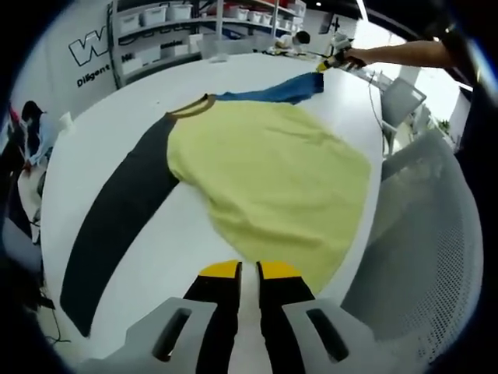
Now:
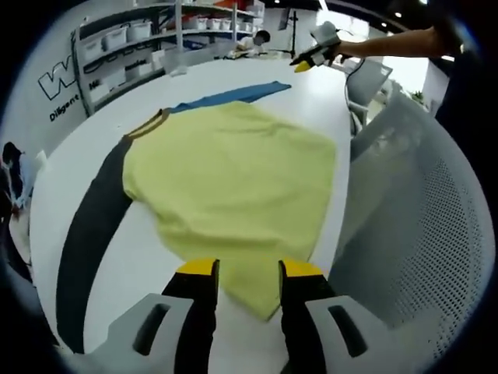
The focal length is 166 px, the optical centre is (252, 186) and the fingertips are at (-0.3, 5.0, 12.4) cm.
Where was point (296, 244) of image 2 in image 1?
[334, 248]
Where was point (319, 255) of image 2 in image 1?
[349, 260]
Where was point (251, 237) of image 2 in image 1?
[299, 236]
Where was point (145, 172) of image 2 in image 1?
[194, 155]
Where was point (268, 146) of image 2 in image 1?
[312, 153]
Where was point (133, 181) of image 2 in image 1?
[180, 161]
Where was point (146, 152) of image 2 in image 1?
[193, 134]
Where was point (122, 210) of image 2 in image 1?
[167, 189]
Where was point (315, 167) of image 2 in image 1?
[353, 182]
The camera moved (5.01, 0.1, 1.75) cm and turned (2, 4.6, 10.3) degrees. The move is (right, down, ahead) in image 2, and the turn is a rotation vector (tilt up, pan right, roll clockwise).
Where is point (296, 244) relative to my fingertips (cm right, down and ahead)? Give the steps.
Match in image 1: (334, 248)
Lens distortion: too large to triangulate
Depth ≈ 16.1 cm
Right of the camera ≈ 4.6 cm
Down from the camera ≈ 6.0 cm
From the fingertips = (right, down, depth) - fingertips = (4.6, 6.0, 16.1) - (-0.3, 5.0, 12.4) = (4.9, 1.0, 3.7) cm
Between the fingers? no
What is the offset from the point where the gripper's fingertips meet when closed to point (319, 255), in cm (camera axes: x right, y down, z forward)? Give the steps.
Match in image 1: (349, 260)
Lens distortion: too large to triangulate
Depth ≈ 15.4 cm
Right of the camera ≈ 7.1 cm
Down from the camera ≈ 7.2 cm
From the fingertips = (right, down, depth) - fingertips = (7.1, 7.2, 15.4) - (-0.3, 5.0, 12.4) = (7.4, 2.2, 3.0) cm
Between the fingers? no
